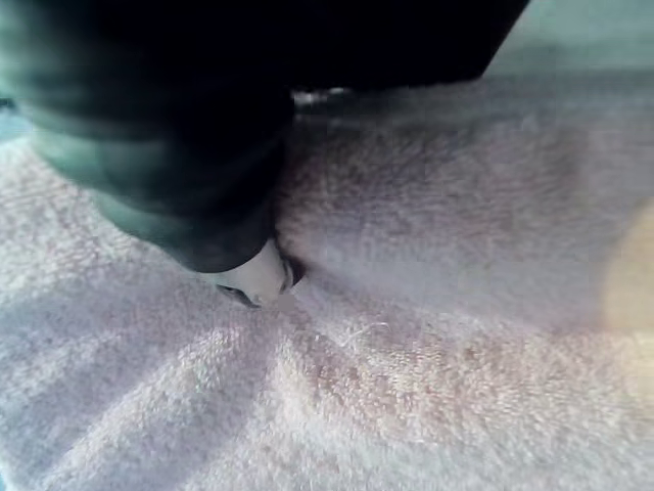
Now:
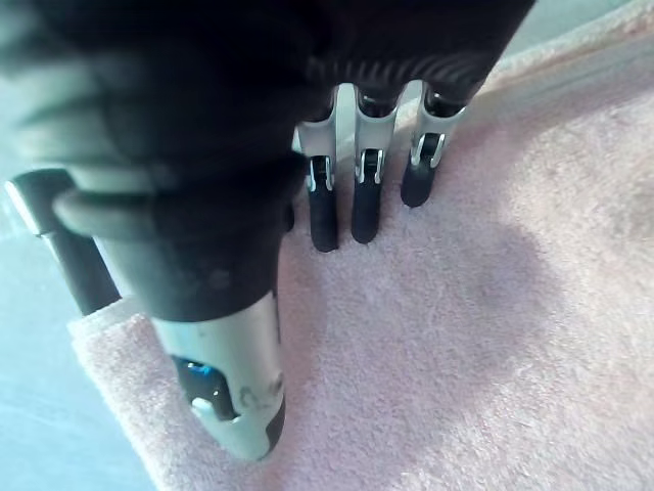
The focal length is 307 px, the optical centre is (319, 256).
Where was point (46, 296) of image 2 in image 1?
out of view
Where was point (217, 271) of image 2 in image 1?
on the gripper
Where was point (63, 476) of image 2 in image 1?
out of view
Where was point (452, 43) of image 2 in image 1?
on the gripper
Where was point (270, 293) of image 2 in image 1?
on the gripper
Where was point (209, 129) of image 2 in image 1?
on the gripper
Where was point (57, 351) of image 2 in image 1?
out of view
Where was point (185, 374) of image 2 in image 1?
on the gripper
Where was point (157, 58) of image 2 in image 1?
on the gripper
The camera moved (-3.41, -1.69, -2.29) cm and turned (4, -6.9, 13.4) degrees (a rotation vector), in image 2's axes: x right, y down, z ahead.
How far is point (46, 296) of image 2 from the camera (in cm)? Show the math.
In image 1: out of view, so can't triangulate
Estimated depth ~ 19.9 cm
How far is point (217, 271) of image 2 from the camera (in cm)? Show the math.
In image 1: it moves with the camera, so can't triangulate
Estimated depth ~ 5.4 cm
